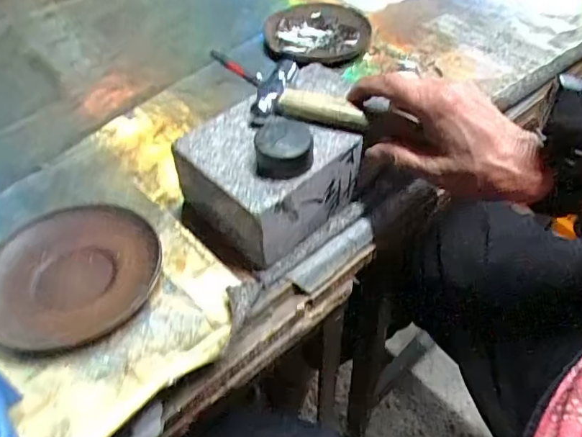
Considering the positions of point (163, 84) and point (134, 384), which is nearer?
point (134, 384)

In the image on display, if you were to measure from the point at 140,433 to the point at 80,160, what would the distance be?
0.798ft

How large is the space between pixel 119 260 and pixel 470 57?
0.422 m

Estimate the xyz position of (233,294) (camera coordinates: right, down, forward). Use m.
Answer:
(-0.036, 0.049, 0.334)

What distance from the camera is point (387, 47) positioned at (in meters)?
0.552

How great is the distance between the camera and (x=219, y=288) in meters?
0.350

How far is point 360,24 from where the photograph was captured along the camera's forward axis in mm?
549

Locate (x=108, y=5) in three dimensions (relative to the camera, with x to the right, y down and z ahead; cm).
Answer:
(-21.0, -24.7, 61.0)

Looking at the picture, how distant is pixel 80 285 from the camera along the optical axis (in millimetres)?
358

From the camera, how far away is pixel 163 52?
552 millimetres

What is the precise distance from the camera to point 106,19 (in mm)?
592

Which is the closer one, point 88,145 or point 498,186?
point 498,186

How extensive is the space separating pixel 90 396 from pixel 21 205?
0.609ft

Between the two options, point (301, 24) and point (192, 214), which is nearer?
point (192, 214)

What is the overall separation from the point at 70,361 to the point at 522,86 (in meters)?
0.453

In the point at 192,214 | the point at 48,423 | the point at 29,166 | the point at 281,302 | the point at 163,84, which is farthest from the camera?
the point at 163,84

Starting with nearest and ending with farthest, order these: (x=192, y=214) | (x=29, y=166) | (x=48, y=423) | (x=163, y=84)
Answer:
1. (x=48, y=423)
2. (x=192, y=214)
3. (x=29, y=166)
4. (x=163, y=84)

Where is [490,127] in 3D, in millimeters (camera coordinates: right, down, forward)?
(125, -57, 307)

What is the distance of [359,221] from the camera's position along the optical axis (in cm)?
38.7

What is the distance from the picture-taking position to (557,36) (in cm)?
56.5

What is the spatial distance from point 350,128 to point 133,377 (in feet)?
0.705

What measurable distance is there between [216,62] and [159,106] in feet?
0.291

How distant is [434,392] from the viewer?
859mm
